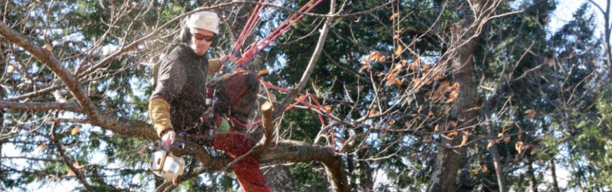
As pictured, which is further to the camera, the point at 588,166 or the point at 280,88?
the point at 588,166

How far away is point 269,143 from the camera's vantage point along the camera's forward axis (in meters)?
4.05

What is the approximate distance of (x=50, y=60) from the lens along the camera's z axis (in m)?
3.37

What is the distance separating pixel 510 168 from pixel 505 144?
107 cm

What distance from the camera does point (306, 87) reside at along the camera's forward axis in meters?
11.9

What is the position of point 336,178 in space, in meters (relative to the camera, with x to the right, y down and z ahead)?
(0.25, 0.68, 5.52)

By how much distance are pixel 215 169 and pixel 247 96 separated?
716mm

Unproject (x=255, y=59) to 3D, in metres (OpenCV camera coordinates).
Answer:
(-0.53, -0.38, 6.99)

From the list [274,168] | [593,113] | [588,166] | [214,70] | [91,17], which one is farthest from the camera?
[593,113]

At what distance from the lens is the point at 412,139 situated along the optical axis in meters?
11.3

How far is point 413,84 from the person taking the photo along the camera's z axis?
593cm

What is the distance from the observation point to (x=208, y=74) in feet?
16.0

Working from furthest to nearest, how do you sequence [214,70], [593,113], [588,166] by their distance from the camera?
[593,113]
[588,166]
[214,70]

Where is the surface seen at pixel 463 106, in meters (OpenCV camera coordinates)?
(1.79, 0.12, 7.57)

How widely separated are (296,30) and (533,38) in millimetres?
6592

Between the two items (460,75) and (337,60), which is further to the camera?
(337,60)

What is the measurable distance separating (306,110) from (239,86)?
6.88 meters

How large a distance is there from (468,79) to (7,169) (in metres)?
7.01

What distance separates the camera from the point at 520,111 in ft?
50.8

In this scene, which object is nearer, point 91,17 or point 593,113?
point 91,17

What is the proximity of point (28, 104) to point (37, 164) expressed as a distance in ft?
24.5

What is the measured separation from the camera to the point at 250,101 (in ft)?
16.0

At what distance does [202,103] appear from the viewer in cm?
449
